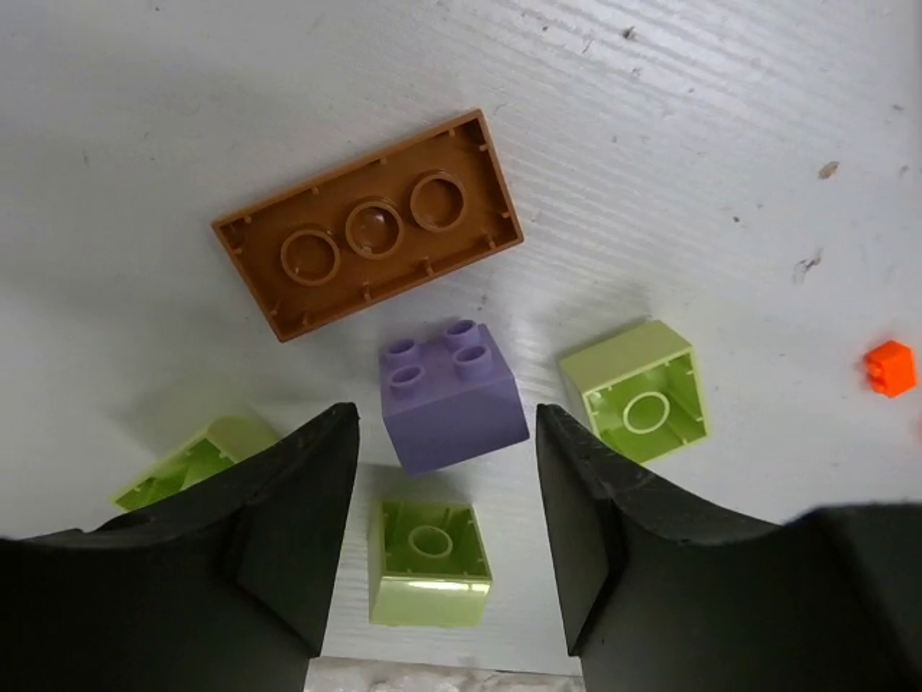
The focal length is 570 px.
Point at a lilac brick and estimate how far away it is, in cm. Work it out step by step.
Position in the image: (450, 395)
Edges: (384, 416), (512, 374)
Size in pixels = √((512 − 384)² + (416 − 374)²) = 135 px
Real size ≈ 3.0 cm
Depth = focal length × real size ÷ size in pixels = 570 × 3.0 ÷ 135 = 12.7 cm
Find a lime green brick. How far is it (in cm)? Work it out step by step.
Position in the image: (636, 388)
Edges: (617, 336), (665, 453)
Size in pixels = √((665 − 617)² + (453 − 336)²) = 126 px
Real size ≈ 3.5 cm
Depth = focal length × real size ÷ size in pixels = 570 × 3.5 ÷ 126 = 15.8 cm
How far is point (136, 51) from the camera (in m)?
0.115
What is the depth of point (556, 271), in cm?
15.3
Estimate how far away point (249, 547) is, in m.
0.077
